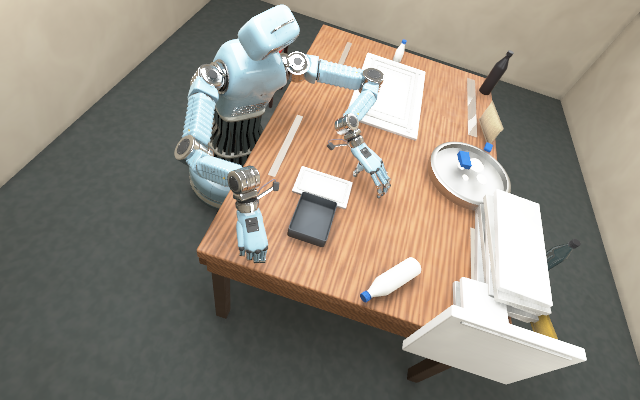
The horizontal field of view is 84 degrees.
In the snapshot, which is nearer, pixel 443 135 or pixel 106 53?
pixel 443 135

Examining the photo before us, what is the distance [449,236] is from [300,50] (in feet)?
8.45

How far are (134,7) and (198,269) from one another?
6.433ft

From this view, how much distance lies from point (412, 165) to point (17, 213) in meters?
2.05

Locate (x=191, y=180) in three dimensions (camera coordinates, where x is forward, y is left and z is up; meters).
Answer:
(2.032, 0.737, 0.112)

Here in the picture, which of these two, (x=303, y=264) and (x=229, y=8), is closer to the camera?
(x=303, y=264)

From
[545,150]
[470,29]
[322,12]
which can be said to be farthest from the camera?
[322,12]

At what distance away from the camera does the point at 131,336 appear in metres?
1.64

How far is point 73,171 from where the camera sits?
209.0 centimetres

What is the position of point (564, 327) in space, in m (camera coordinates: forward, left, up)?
(2.114, -1.459, -0.761)

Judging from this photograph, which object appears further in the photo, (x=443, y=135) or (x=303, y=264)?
(x=443, y=135)

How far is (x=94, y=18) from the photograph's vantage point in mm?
2194

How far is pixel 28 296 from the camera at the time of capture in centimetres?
165.0

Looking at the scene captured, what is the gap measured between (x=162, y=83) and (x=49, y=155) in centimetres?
94.1

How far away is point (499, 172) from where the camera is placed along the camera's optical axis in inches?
64.57

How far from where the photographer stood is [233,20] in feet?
11.21

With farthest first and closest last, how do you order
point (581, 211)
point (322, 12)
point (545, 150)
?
point (322, 12), point (545, 150), point (581, 211)

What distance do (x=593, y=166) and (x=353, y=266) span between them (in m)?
2.81

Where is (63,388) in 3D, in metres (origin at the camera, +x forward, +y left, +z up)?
(1.472, 1.065, -0.783)

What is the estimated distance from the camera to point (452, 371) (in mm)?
1829

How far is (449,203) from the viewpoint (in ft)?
4.94

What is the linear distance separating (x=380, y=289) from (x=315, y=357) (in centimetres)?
79.7

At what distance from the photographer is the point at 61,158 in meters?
2.13
